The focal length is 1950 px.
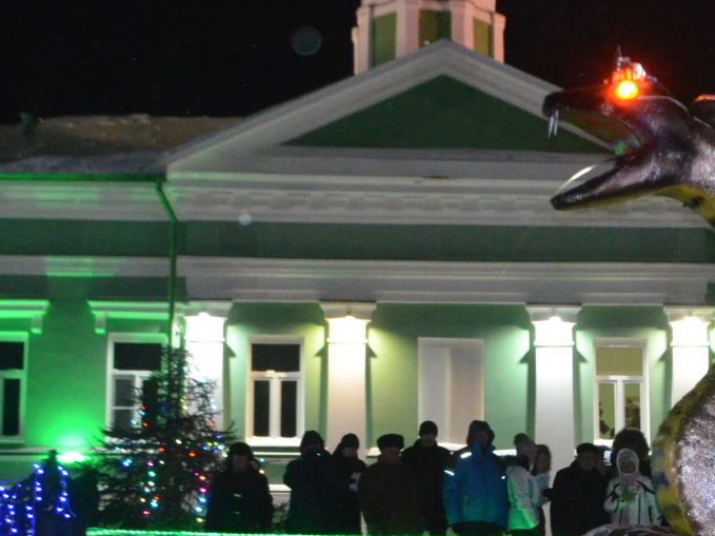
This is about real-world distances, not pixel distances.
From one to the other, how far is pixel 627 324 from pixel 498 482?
10695 mm

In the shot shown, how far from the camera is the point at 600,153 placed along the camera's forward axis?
29616 millimetres

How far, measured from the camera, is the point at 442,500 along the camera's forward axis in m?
19.3

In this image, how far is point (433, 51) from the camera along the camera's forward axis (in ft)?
96.4

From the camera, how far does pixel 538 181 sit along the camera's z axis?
28.6m

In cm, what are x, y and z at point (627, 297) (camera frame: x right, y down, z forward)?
(399, 43, 2871)

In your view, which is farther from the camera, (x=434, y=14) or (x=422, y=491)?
(x=434, y=14)

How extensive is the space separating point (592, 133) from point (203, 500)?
545 inches

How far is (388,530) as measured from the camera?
18951 millimetres

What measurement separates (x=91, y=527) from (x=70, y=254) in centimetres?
925

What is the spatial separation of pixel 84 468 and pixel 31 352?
7703mm

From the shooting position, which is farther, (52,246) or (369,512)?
(52,246)

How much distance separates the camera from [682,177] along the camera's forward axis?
8.93 metres

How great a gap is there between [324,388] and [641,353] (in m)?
5.00

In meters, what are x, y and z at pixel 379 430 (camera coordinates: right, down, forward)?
(0.33, 2.43, 29.15)

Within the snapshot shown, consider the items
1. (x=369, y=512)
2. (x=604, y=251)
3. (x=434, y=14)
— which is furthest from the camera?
(x=434, y=14)

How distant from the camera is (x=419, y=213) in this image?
29.0 metres

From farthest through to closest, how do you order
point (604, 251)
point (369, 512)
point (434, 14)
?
1. point (434, 14)
2. point (604, 251)
3. point (369, 512)

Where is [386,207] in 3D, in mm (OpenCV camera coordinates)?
(443, -888, 28988)

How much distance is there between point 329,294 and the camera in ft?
94.1

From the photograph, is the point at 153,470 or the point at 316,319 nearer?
the point at 153,470

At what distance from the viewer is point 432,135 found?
29.5 m

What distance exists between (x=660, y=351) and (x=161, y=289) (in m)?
7.56
